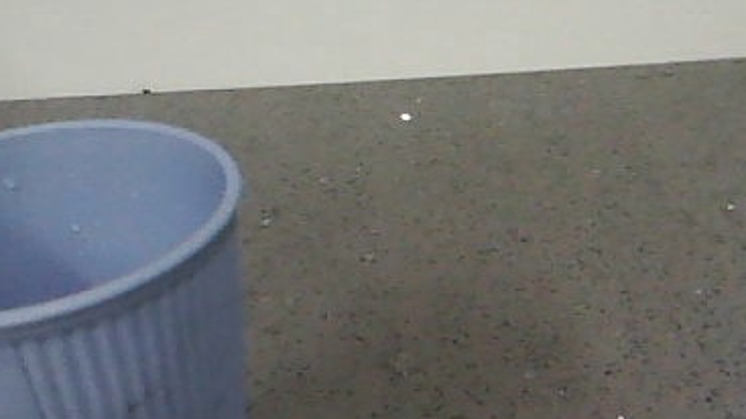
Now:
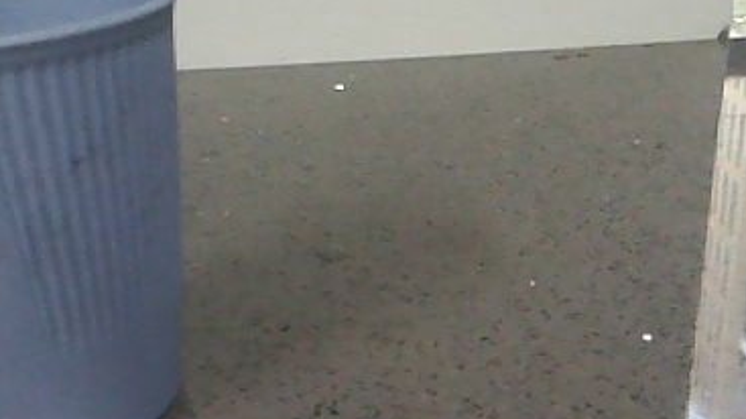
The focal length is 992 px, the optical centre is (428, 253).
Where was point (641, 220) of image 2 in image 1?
[739, 325]
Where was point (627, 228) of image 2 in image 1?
[724, 338]
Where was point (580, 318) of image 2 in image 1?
out of view
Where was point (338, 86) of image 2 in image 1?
[404, 115]
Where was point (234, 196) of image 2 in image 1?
[298, 274]
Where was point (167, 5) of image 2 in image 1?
[231, 214]
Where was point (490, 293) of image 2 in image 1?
out of view
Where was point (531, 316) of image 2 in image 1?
out of view
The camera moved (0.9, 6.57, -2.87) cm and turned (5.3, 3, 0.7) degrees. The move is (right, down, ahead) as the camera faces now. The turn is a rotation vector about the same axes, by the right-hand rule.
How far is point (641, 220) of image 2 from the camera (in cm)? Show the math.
Same point in image 1: (739, 325)
Lens distortion: small
With the camera's turn undone = (739, 325) rotated by (-5.3, -3, -0.7) degrees = (687, 413)
Parallax in y = 413 - 220 = 193 px
Pixels from centre = 413 - 253 = 160 px
Depth = (focal length * move down - pixels from centre * move ahead) / parallax = (992 * 6.57 - 160 * (-2.87)) / 193 = (6517.44 - (-459.2)) / 193 = 6976.64 / 193 = 36.1 cm
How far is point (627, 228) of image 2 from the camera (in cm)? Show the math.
Same point in image 1: (724, 338)
Lens distortion: small
With the camera's turn undone = (724, 338) rotated by (-5.3, -3, -0.7) degrees = (673, 426)
Parallax in y = 426 - 228 = 198 px
Pixels from centre = 426 - 253 = 173 px
Depth = (focal length * move down - pixels from centre * move ahead) / parallax = (992 * 6.57 - 173 * (-2.87)) / 198 = (6517.44 - (-496.51)) / 198 = 7013.95 / 198 = 35.4 cm
